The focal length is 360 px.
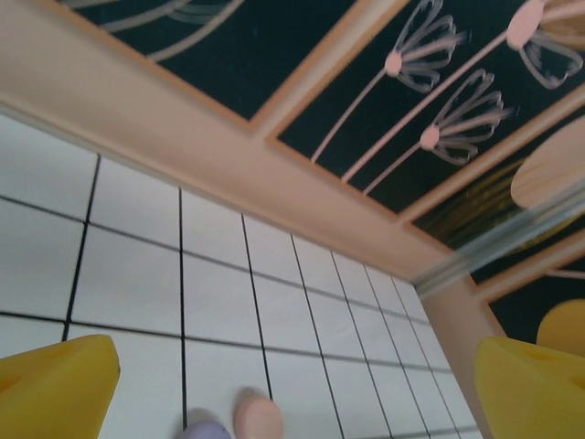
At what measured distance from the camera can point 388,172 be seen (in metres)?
0.573

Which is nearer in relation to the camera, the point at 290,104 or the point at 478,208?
the point at 290,104

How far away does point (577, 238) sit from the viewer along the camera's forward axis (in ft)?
2.301

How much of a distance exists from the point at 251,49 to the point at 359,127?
183 mm

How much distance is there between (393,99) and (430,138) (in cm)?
10.7

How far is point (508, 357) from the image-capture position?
8.0 cm

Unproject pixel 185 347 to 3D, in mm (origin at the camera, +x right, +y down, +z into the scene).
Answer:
(-99, 117, 336)

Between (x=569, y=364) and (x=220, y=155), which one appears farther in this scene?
(x=220, y=155)

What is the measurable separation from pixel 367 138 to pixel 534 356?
45.9 centimetres

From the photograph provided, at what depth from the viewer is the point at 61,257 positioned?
0.996 feet

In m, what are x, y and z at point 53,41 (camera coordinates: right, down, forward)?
(-0.224, -0.170, 0.338)

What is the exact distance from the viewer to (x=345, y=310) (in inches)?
22.46

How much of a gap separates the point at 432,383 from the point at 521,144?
43.1cm

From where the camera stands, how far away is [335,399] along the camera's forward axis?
1.423 ft

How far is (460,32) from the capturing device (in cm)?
41.6

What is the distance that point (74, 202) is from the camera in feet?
1.126

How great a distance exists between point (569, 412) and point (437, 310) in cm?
86.0

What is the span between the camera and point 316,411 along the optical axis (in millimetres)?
403

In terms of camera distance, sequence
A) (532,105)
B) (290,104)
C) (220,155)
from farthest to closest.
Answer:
(532,105)
(220,155)
(290,104)

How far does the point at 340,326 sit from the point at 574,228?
1.770 ft

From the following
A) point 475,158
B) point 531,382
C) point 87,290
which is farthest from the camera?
point 475,158

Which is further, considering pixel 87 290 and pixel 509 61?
pixel 509 61

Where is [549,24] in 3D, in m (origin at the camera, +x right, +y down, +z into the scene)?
(0.311, -0.237, 0.431)
